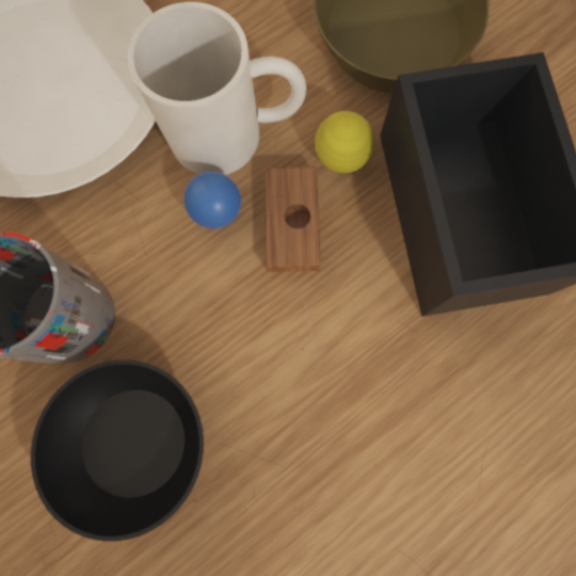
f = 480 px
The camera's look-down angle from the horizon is 77 degrees.
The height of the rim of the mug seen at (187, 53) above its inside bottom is 8 cm.
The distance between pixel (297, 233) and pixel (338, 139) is 7 cm.
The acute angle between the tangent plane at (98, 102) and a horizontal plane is 0 degrees.
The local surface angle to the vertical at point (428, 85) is 1 degree.
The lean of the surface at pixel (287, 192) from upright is 90 degrees.
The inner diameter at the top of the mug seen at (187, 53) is 6 cm.
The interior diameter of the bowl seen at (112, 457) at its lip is 10 cm.
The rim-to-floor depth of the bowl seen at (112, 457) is 3 cm.
